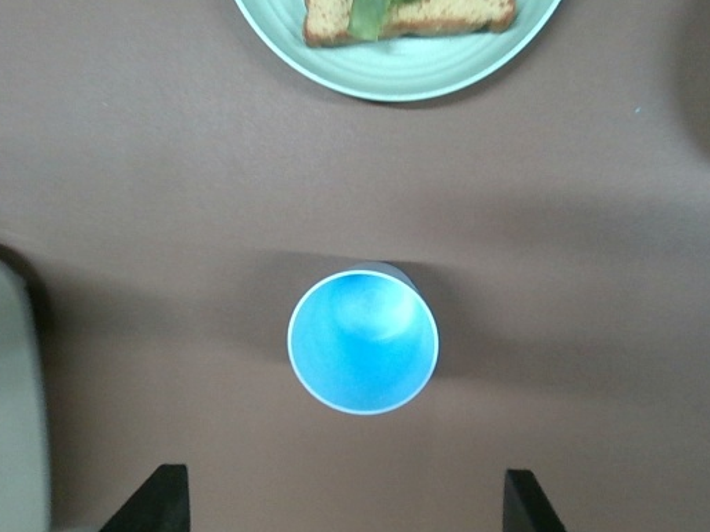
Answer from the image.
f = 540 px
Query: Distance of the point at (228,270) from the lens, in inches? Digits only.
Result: 14.0
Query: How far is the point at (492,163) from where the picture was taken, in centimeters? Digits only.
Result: 32.5
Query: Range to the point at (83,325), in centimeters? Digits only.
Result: 37.4
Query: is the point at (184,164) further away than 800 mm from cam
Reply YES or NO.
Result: NO.
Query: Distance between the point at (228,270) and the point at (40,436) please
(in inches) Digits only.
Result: 6.9
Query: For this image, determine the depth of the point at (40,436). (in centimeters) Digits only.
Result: 37.0
